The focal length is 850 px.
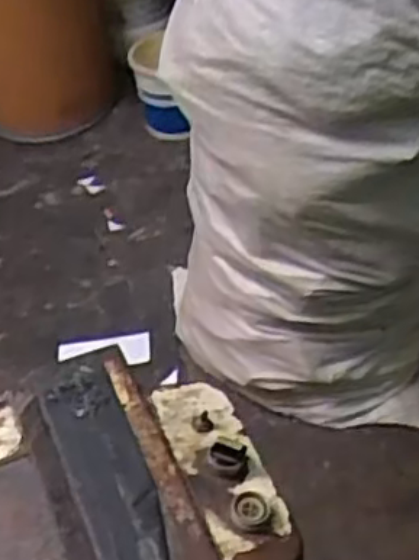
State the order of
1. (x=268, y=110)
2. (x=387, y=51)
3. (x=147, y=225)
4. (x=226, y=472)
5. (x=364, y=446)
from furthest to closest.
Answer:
(x=147, y=225), (x=364, y=446), (x=268, y=110), (x=387, y=51), (x=226, y=472)

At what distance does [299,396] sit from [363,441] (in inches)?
6.03

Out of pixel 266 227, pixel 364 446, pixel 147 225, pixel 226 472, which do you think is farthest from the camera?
pixel 147 225

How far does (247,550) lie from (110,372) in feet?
0.64

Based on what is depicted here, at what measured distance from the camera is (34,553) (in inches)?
23.88

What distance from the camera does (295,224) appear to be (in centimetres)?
117.5

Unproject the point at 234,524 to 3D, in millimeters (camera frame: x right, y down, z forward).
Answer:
(17, 173, 587)

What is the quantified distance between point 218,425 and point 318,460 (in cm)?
92.8

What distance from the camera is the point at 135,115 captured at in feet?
7.42

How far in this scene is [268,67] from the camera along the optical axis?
1037mm

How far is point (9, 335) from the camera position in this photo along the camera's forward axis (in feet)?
6.11

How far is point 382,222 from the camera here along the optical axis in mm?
1172

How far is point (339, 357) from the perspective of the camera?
4.790 ft

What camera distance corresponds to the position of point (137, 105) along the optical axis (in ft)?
7.55

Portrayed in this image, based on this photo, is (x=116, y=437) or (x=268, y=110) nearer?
(x=116, y=437)

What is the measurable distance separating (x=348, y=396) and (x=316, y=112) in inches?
24.73

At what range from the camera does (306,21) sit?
100.1 centimetres

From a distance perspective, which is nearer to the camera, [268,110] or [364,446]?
[268,110]

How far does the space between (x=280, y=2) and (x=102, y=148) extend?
3.971ft

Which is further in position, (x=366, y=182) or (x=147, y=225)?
(x=147, y=225)

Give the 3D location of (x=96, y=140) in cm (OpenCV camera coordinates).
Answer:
(-28.1, -34.2, 221.4)

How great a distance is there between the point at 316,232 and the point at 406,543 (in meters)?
0.58

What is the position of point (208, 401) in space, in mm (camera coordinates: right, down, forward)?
(-1, 98, 680)
